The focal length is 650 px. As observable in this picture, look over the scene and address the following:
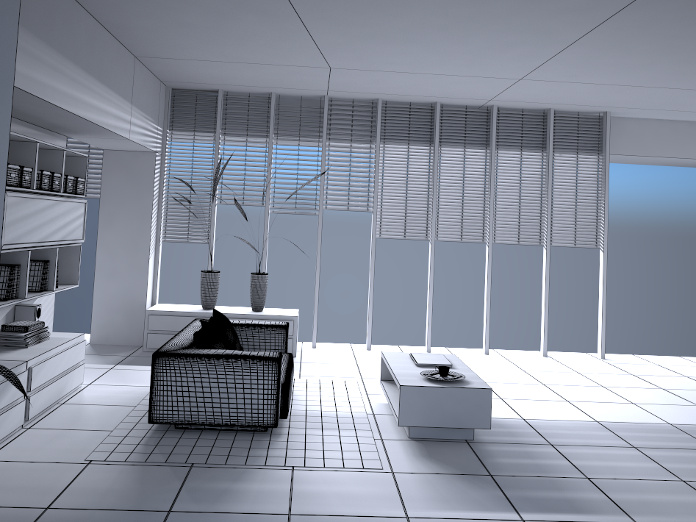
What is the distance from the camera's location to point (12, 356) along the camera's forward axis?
465cm

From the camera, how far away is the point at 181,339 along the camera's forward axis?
5033mm

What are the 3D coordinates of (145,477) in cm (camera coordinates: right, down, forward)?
(-115, 122, 383)

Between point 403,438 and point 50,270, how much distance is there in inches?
128

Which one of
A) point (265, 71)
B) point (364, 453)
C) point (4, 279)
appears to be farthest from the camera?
point (265, 71)

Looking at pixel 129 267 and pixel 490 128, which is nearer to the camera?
pixel 129 267

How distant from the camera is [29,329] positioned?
498 centimetres

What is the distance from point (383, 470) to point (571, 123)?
562 cm

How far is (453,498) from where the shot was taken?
3767 millimetres

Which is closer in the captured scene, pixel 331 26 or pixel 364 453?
pixel 364 453

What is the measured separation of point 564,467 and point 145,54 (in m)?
5.08

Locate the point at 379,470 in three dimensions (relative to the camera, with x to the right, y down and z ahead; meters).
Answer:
(0.19, 1.26, 4.12)

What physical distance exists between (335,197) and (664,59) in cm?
393

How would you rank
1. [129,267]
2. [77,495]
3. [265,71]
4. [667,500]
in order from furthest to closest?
[129,267] > [265,71] > [667,500] > [77,495]

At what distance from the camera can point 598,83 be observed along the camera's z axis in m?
6.50

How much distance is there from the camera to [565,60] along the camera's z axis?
224 inches

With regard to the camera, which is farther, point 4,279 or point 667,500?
point 4,279

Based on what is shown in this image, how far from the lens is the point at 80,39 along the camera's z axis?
4790 millimetres

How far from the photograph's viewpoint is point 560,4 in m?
4.28

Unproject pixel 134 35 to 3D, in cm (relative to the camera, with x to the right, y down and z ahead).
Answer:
(-188, -197, 550)

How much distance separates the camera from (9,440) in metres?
4.32

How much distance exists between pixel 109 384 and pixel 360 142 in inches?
157

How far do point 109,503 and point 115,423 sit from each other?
1359mm
